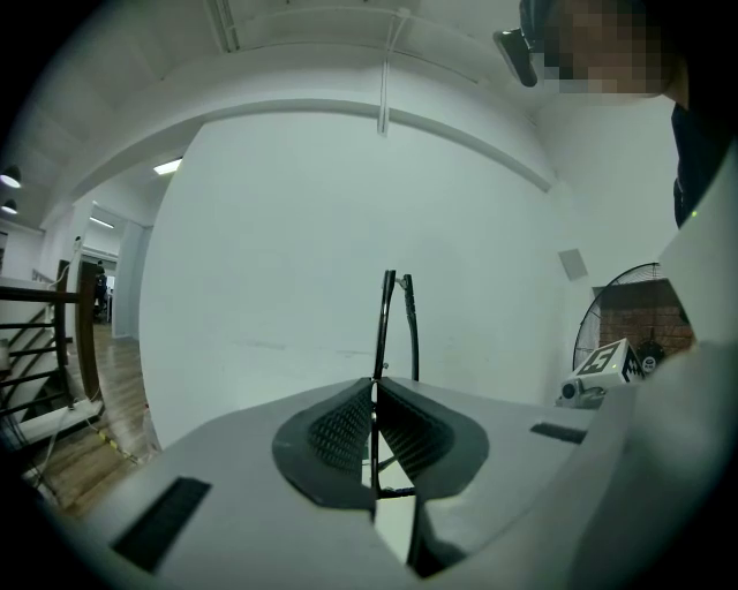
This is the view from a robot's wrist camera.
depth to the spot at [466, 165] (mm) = 717
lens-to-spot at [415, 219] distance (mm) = 641
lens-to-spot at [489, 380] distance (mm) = 641
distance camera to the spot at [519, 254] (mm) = 726
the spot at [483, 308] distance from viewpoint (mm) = 662
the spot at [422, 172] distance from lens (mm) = 667
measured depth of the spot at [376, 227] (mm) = 614
